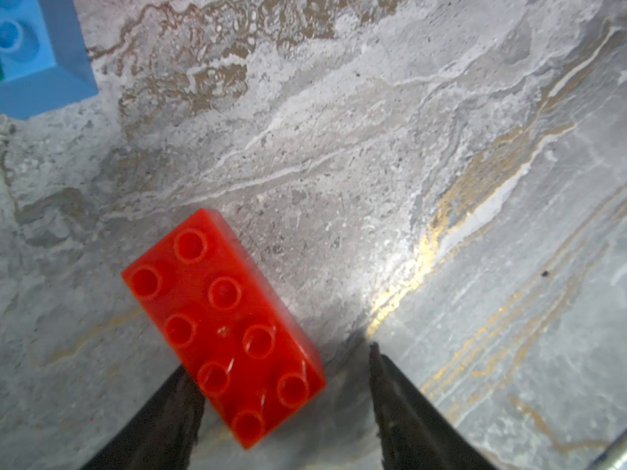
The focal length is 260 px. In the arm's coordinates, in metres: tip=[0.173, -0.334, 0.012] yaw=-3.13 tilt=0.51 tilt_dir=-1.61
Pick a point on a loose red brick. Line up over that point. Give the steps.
Loose red brick: pixel (223, 325)
Going straight down, the gripper lands at: (288, 371)
Gap right in the image: about -0.019 m
Gap up in the image: about 0.021 m
Image right, in the arm's axes = (cos(yaw), sin(yaw)) = (cos(-3.13), sin(-3.13)) = (-1.000, -0.012)
Image up, in the arm's axes = (-sin(yaw), cos(yaw)) = (0.012, -1.000)
Move = gap right * image right + gap up * image up = -0.019 * (-1.000, -0.012) + 0.021 * (0.012, -1.000) = (0.019, -0.021) m
New position = tip + move = (0.173, -0.334) + (0.019, -0.021) = (0.192, -0.355) m
Distance to move = sqrt(0.019^2 + (-0.021)^2) = 0.028 m
Already lined up (within 0.02 m)? 0.028 >= 0.02, so no
